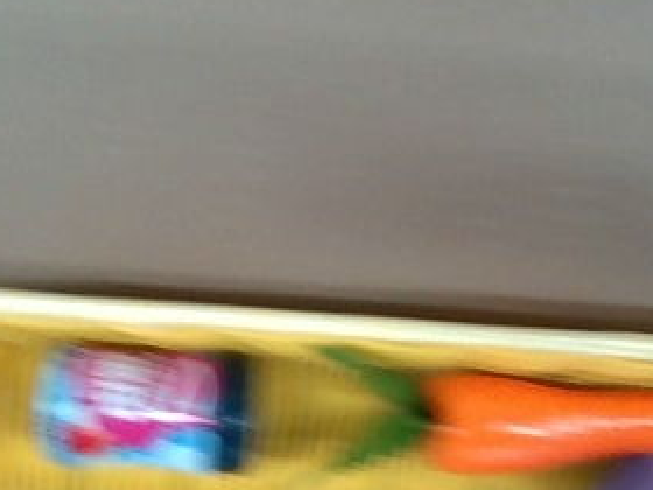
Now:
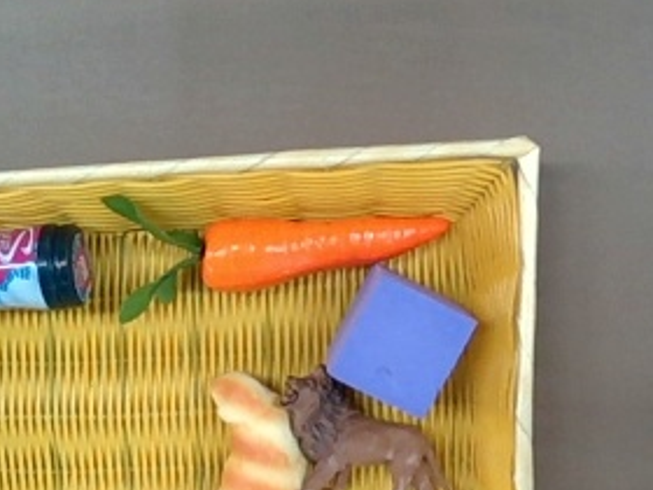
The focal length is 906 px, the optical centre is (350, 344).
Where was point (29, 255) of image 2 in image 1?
[192, 412]
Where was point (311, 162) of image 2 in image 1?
[643, 353]
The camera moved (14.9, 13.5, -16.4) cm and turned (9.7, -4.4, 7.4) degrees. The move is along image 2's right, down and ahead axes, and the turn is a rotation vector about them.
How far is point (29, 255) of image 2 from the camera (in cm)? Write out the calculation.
Same point in image 1: (192, 412)
Lens distortion: small
Corrected for the turn = (192, 412) rotated by (-9.7, 4.4, -7.4) degrees = (280, 584)
Disparity in y = 584 - 255 = 329 px
Pixels from centre = 584 - 344 = 240 px
Depth = (focal length * move down - pixels from centre * move ahead) / disparity = (906 * 13.5 - 240 * (-16.4)) / 329 = (12231 - (-3936)) / 329 = 16167 / 329 = 49.1 cm
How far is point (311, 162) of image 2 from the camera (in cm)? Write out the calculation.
Same point in image 1: (643, 353)
Lens distortion: small
Corrected for the turn = (643, 353) rotated by (-9.7, 4.4, -7.4) degrees = (735, 466)
Disparity in x = 735 - 311 = 424 px
Pixels from centre = 735 - 350 = 385 px
Depth = (focal length * move right - pixels from centre * move ahead) / disparity = (906 * 14.9 - 385 * (-16.4)) / 424 = (13499.4 - (-6314)) / 424 = 19813.4 / 424 = 46.7 cm
